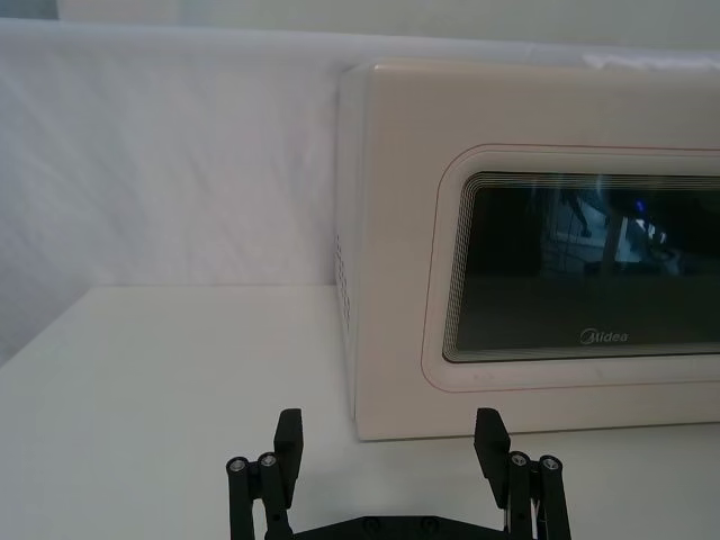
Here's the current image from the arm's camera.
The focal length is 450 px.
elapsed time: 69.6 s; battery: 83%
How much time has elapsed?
69.6 seconds
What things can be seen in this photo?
A microwave on a white surface, a white fabric backdrop behind it, and a black gripper at the bottom edge.
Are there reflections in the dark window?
Yes, the dark window shows some reflections.
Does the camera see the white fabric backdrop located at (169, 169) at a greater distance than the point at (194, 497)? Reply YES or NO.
YES
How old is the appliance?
Can't tell from the photo.
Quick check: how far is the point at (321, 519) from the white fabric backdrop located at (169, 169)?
416 mm
